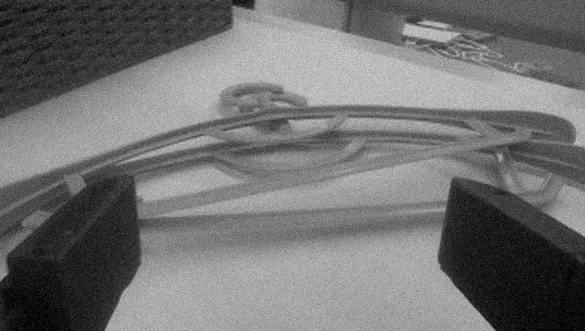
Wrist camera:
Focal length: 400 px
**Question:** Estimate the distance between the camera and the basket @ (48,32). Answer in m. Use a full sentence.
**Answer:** In camera coordinates, the basket @ (48,32) has a depth of 0.351 meters.

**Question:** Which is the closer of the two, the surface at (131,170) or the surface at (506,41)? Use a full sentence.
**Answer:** Of the surface at (506,41) and the surface at (131,170), the one nearer the lens is the surface at (131,170).

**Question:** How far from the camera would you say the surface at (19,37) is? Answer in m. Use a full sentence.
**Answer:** The distance between the lens and the surface at (19,37) is 0.331 meters.

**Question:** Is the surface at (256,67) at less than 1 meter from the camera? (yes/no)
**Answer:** Yes.

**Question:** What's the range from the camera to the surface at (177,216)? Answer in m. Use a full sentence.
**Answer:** From where the picture was taken, the surface at (177,216) is about 0.257 meters away.

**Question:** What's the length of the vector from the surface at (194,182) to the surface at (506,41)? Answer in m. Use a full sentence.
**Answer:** The distance from the surface at (194,182) to the surface at (506,41) is 2.435 meters.

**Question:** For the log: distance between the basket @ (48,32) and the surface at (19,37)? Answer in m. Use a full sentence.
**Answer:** The vector from the basket @ (48,32) to the surface at (19,37) has a length of 0.027 meters.

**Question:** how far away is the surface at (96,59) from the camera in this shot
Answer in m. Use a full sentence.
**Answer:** The distance from the camera to the surface at (96,59) is 0.399 meters.

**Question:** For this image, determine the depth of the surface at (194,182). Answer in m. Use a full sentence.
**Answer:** The surface at (194,182) appears at a camera distance of 0.286 meters.

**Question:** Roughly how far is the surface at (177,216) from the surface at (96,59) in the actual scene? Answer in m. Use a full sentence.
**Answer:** The vector from the surface at (177,216) to the surface at (96,59) has a length of 0.240 meters.

